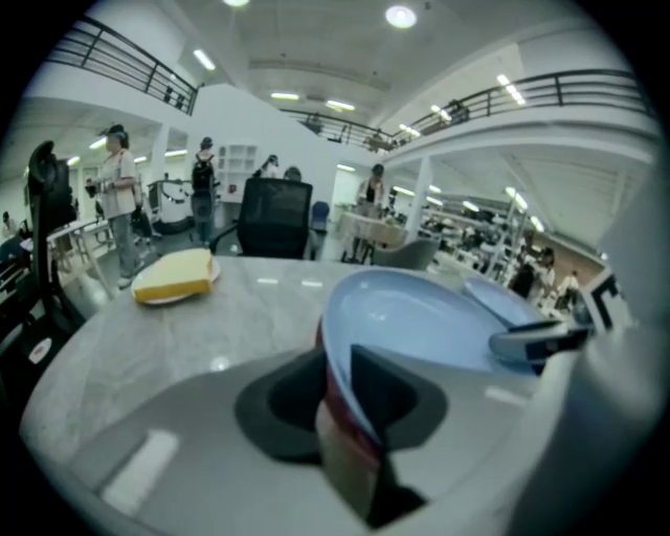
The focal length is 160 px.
### Along the viewing direction, how far away is the spot at (477, 289)? [metres] Round it. Tell me briefly.
0.3 m, roughly.

### what is distance of the spot at (210, 355) to the camera
[metres] Round it. Tell me briefly.
Depth: 0.1 m.

### Which sits further from the lens, the spot at (320, 126) or the spot at (402, 296)? Tell me briefly.
That's the spot at (320, 126).

### Is the spot at (381, 158) nearer the camera than the blue plate @ (418, 313) is? Return a boolean.
false

### Need depth of the spot at (406, 146) from the camera. [metres] Round it. Tell me briefly.
Depth: 3.3 m.

### The spot at (328, 217): less than 2 m from camera? Return a boolean.
false

### dist the blue plate @ (418, 313) to the spot at (381, 158)? [metres] Round it. Tell me briefly.
They're about 6.0 m apart.

